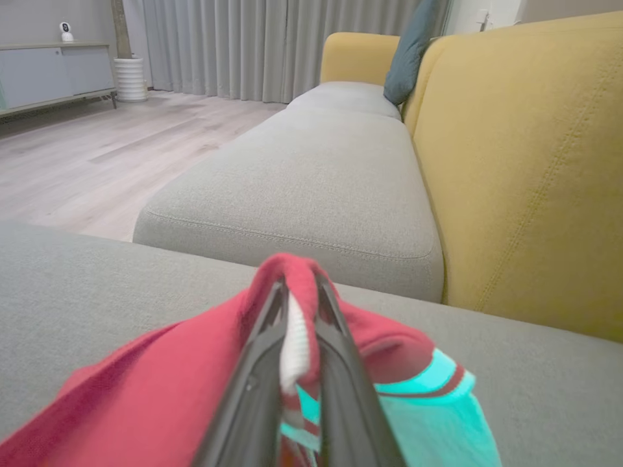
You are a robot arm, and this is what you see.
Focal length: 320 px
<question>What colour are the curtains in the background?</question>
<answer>Grey</answer>
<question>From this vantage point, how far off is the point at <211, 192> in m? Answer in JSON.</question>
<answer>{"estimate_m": 0.592}</answer>
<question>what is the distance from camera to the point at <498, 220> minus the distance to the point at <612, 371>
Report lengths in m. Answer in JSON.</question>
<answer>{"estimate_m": 0.142}</answer>
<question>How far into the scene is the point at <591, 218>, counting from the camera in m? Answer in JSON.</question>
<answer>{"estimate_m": 0.361}</answer>
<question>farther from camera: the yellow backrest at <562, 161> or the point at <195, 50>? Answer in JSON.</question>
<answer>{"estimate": "point at <195, 50>"}</answer>
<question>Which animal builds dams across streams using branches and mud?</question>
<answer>A beaver</answer>
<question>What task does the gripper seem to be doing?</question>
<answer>Picking up a piece of fabric</answer>
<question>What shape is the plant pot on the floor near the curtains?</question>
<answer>Roughly cylindrical</answer>
